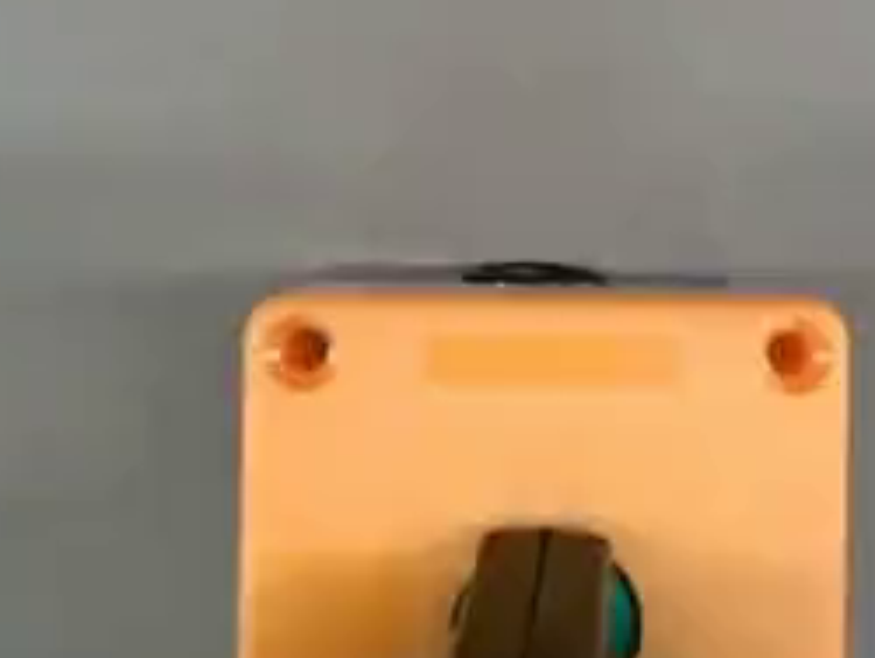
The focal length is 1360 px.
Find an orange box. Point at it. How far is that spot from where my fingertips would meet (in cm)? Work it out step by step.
Where the fingertips would meet: at (550, 607), depth ≈ 15.6 cm
Orange box: at (418, 418), depth ≈ 17.1 cm
Ahead = object depth − fingertip depth = 17.1 − 15.6 = 1.5 cm
Right of the fingertips ≈ -1.7 cm
Down from the fingertips ≈ -1.9 cm
Total distance = √(ahead² + right² + down²) = √(1.5² + (-1.7)² + (-1.9)²) = 3.0 cm
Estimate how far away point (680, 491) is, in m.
0.17
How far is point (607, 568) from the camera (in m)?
0.14
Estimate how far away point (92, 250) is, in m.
0.22
